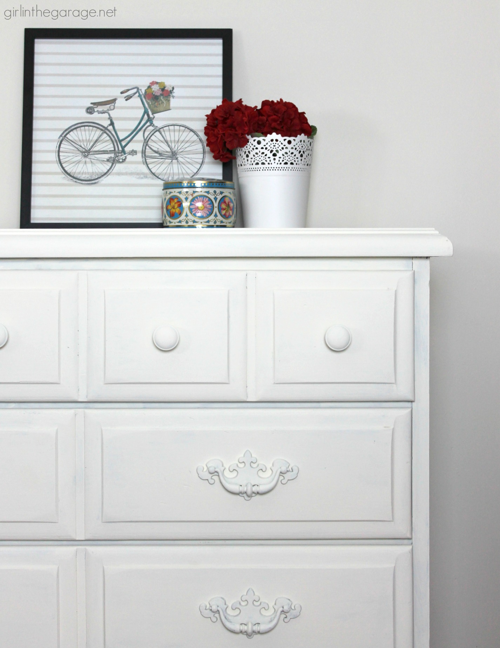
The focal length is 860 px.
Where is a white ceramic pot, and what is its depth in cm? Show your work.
Position in the image: (275, 181)
Edge pixels: (270, 227), (279, 135)
Span in pixels = √((279 - 270)² + (227 - 135)²) = 92 px
Actual span ≈ 14.6 cm
Distance from the camera = focal length · actual span / span in pixels = 860 · 14.6 / 92 = 136.5 cm
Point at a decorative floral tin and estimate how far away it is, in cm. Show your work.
Position in the image: (198, 203)
Edge pixels: (162, 203), (236, 203)
Span in pixels = 236 - 162 = 74 px
Actual span ≈ 11.2 cm
Distance from the camera = focal length · actual span / span in pixels = 860 · 11.2 / 74 = 130.2 cm
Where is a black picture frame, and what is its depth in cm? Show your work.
Position in the image: (103, 35)
Edge pixels: (22, 166), (232, 29)
Span in pixels = √((232 - 22)² + (166 - 29)²) = 251 px
Actual span ≈ 42.6 cm
Distance from the camera = focal length · actual span / span in pixels = 860 · 42.6 / 251 = 146.0 cm
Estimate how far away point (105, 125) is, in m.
1.47
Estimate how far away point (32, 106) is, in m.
1.46
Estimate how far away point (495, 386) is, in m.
1.51
